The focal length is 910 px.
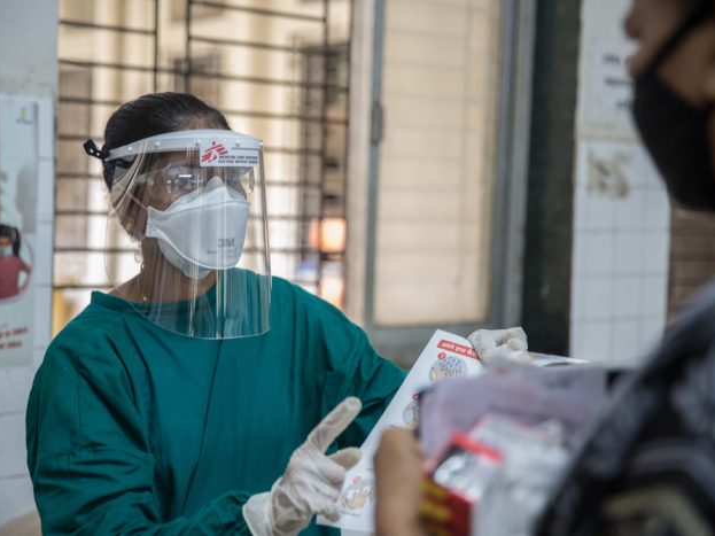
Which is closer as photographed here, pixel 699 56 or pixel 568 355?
pixel 699 56

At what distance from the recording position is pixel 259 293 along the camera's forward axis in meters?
1.78

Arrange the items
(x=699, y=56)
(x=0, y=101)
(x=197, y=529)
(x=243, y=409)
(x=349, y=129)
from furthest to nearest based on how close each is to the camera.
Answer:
(x=349, y=129) > (x=0, y=101) > (x=243, y=409) > (x=197, y=529) > (x=699, y=56)

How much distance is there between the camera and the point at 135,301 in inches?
65.8

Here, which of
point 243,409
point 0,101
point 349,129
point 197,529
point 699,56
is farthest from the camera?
point 349,129

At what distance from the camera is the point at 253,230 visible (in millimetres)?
1917

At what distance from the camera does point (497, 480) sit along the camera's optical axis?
750mm

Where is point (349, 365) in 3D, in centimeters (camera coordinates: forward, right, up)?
(177, -2, -19)

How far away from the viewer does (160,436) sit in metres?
1.56

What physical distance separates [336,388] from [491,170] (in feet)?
6.84

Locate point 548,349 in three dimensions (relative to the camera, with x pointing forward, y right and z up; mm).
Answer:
(3655, 764, -327)

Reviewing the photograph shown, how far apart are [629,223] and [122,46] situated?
3.71 m

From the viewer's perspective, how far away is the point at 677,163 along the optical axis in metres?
0.77

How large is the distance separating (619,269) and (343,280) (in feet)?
3.99

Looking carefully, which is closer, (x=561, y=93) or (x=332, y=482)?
(x=332, y=482)

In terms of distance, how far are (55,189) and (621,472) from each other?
2226mm

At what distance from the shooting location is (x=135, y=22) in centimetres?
708

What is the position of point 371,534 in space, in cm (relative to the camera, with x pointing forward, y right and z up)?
(147, 2, -43)

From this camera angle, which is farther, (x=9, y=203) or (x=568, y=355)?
(x=568, y=355)

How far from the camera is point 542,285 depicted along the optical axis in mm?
3641

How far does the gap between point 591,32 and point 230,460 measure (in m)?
2.59

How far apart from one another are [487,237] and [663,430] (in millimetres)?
3096

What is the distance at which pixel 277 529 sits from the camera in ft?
4.57
